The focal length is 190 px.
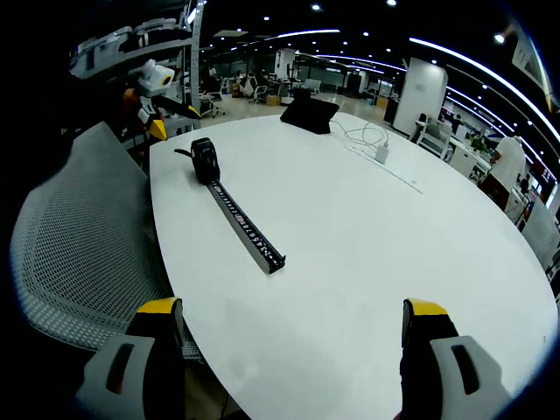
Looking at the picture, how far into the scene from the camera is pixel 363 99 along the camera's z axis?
5008 millimetres

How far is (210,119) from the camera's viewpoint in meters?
3.20

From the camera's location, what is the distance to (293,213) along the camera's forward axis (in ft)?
1.05

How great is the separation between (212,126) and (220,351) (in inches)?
30.14

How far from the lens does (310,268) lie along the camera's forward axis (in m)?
0.24

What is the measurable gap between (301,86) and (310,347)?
19.211 ft

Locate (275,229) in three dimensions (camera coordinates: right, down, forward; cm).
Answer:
(-1.8, 2.4, 28.9)

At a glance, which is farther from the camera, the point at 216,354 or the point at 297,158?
the point at 297,158

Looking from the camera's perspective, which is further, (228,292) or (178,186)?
(178,186)

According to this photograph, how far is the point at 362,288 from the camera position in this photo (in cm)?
22.3

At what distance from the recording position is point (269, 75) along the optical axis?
4251 millimetres

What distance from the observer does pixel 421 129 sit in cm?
236.7

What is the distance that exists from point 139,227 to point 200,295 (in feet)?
0.64

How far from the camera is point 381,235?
0.30m

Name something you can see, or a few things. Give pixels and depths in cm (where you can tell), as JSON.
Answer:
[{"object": "blade", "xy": [246, 223], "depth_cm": 27.6}, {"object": "grey mesh chair", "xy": [80, 254]}, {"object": "case", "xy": [203, 151], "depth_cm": 33.1}]

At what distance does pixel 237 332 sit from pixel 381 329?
6.90 inches

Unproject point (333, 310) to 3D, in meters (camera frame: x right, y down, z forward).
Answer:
(0.057, 0.117, 0.201)

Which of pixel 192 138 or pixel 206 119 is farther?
pixel 206 119
